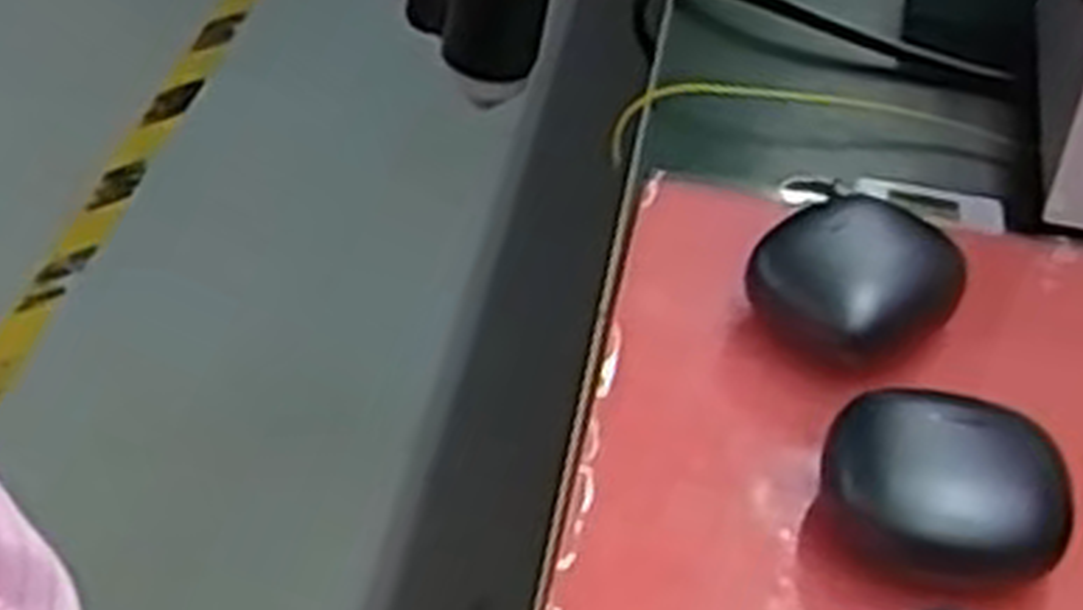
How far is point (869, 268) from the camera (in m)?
0.415
